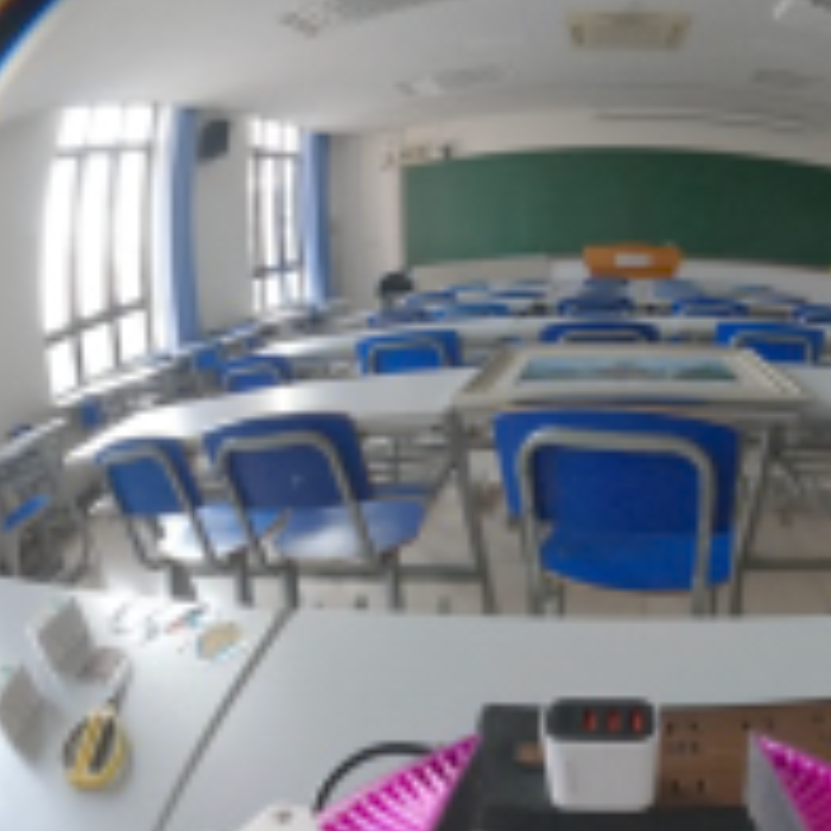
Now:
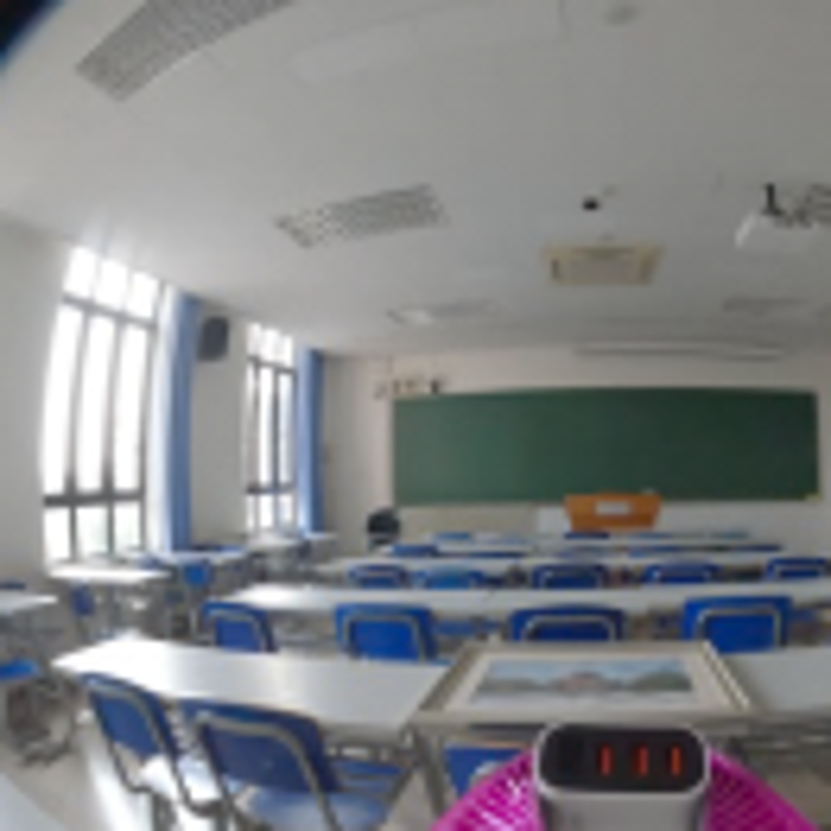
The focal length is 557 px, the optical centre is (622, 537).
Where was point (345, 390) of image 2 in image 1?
[352, 165]
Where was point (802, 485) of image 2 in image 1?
[826, 255]
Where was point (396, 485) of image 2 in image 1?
[408, 248]
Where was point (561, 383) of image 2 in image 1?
[579, 142]
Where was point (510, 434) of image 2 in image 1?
[525, 191]
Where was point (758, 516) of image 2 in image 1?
[780, 280]
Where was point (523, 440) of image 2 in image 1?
[538, 197]
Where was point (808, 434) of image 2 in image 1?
out of view
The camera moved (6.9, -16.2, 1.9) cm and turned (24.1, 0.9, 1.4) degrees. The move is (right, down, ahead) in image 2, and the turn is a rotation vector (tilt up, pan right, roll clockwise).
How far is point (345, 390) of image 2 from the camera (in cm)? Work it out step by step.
Same point in image 1: (352, 165)
Lens distortion: too large to triangulate
Depth ≈ 669.0 cm
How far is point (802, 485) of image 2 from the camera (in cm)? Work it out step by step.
Same point in image 1: (826, 255)
Lens distortion: too large to triangulate
Depth ≈ 721.6 cm
